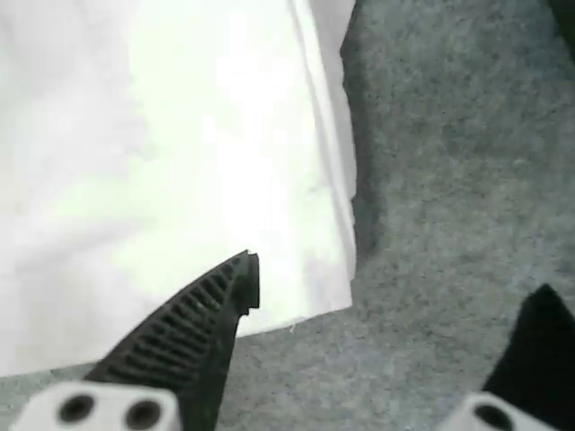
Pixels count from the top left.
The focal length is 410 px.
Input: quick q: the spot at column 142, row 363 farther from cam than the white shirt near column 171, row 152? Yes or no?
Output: no
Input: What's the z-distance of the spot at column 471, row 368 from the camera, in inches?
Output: 6.7in or so.
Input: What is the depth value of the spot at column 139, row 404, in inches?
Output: Looks like 2.9in.
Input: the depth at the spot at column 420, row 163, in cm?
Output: Roughly 14.7cm from the viewpoint.
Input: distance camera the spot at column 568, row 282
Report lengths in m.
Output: Approximately 0.152m.
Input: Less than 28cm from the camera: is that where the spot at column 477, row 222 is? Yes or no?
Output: yes
